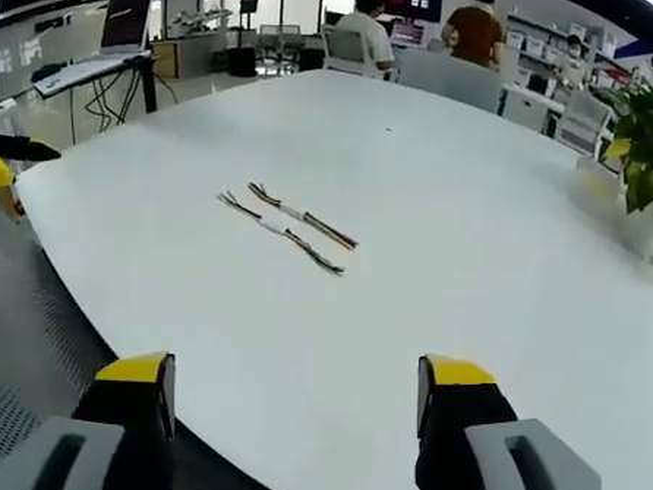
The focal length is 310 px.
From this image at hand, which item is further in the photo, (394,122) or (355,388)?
(394,122)

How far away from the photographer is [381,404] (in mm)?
191

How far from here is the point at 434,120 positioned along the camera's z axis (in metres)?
0.716

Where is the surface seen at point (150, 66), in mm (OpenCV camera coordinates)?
(-482, -499, 655)

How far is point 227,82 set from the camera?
3.995 m

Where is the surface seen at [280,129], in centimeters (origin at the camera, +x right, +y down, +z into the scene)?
(-8.3, -21.5, 54.5)

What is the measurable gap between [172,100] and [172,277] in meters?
3.943

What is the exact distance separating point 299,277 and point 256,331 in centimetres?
6.7

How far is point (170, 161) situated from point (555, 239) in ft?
1.953

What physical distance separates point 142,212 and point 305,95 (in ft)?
1.980

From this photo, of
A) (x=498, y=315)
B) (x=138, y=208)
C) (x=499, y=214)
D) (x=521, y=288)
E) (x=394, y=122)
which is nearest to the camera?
(x=498, y=315)

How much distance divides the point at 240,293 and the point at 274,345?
5.8 cm

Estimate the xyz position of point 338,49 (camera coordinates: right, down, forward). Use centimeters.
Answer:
(14.2, -157.5, 214.6)

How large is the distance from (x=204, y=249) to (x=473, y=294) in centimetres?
26.6

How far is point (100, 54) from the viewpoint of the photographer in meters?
0.589

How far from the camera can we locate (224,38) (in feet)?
14.033

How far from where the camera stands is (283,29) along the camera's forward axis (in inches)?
186.08

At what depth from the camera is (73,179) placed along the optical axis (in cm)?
36.1

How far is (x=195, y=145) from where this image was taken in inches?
18.39

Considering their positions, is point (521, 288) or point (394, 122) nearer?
point (521, 288)

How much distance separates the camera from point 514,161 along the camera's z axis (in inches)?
22.99

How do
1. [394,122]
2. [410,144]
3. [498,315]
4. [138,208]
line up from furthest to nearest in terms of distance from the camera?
[394,122]
[410,144]
[138,208]
[498,315]
